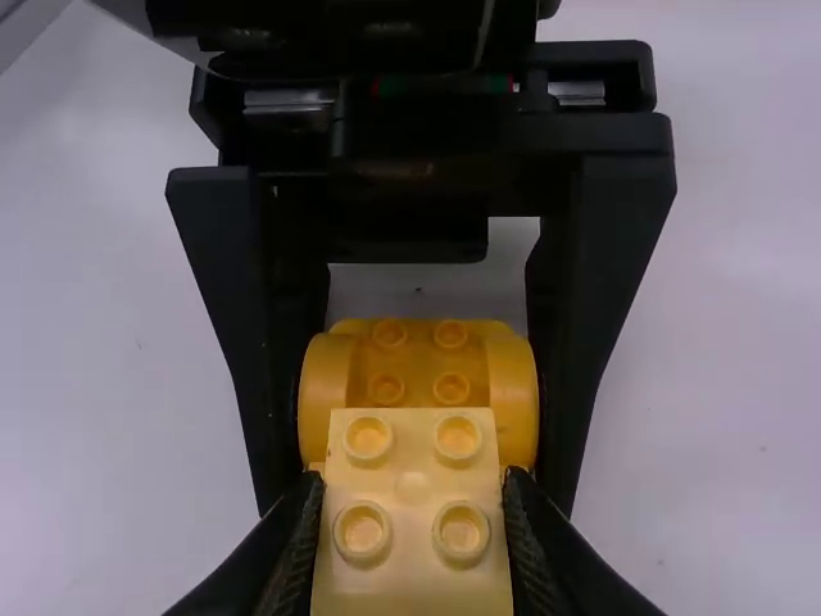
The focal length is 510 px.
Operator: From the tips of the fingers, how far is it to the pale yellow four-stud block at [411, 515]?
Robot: 0.8 cm.
